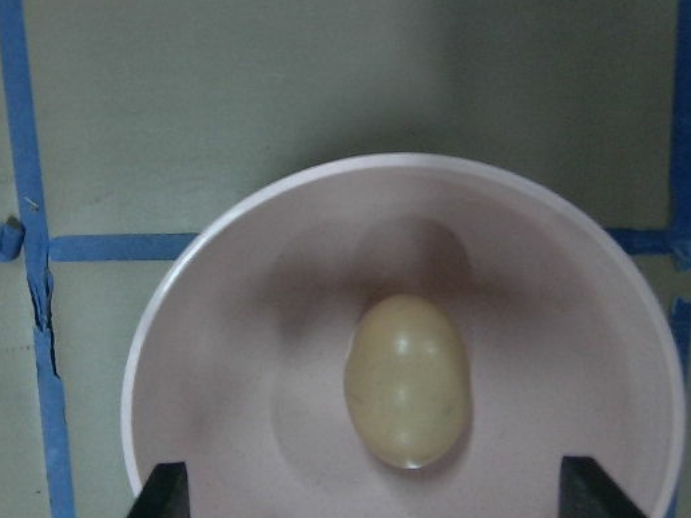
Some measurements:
### How far forward must the end effector still travel before its fingertips draw level with the pink bowl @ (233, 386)? Tell me briefly.
Approx. 2.2 inches.

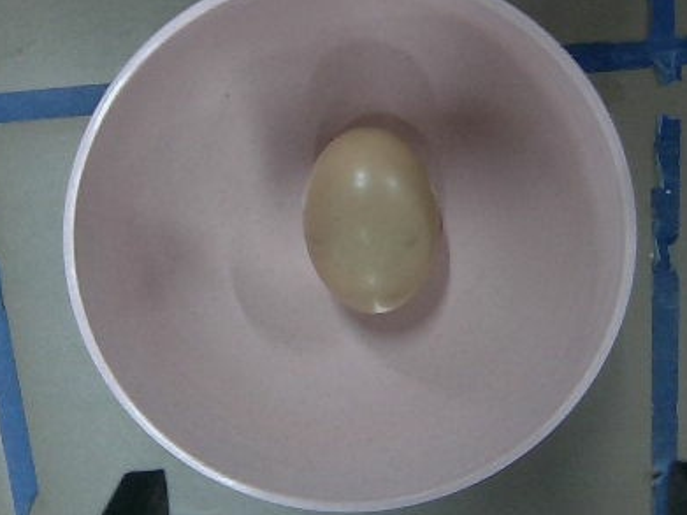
### How far forward must the end effector still travel before its fingertips draw level with the pink bowl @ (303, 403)? Tell me briefly.
Approx. 3.9 inches.

